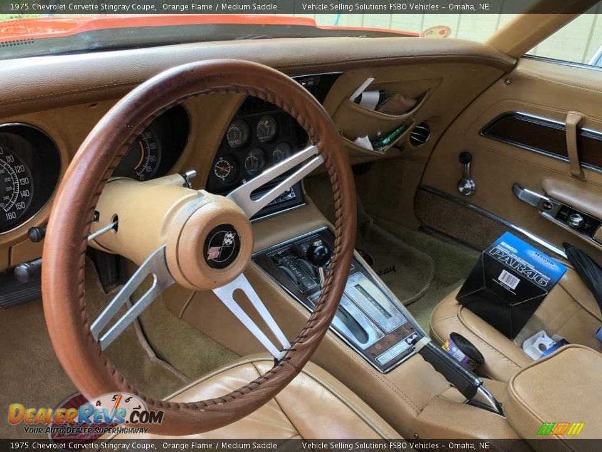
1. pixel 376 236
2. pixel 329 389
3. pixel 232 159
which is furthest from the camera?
pixel 376 236

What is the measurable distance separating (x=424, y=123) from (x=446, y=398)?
3.80 feet

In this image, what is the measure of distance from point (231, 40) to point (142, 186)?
0.60m

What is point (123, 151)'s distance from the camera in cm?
61

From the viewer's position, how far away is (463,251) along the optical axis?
6.45 ft

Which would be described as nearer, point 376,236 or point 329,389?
point 329,389

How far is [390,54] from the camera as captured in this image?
4.32 ft

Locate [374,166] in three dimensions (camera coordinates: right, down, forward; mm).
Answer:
(336, -276, 2178)

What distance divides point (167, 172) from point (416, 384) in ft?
2.67

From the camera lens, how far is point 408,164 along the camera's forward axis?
2.09 meters

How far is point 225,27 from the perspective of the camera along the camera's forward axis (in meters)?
1.34

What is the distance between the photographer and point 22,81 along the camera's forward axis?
2.62 feet

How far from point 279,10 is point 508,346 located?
1239mm

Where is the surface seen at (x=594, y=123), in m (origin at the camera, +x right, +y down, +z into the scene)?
(0.92, -0.32, 1.49)

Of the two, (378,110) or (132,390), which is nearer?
(132,390)

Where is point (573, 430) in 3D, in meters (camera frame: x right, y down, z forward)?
(0.42, 0.32, 0.74)

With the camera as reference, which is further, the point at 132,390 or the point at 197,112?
the point at 197,112

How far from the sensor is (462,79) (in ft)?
5.45

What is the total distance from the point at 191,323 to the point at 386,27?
4.24ft

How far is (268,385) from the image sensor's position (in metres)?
0.83

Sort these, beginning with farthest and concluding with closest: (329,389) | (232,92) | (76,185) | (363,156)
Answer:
(363,156) > (329,389) > (232,92) > (76,185)

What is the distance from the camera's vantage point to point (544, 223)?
1688mm

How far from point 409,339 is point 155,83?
0.95m
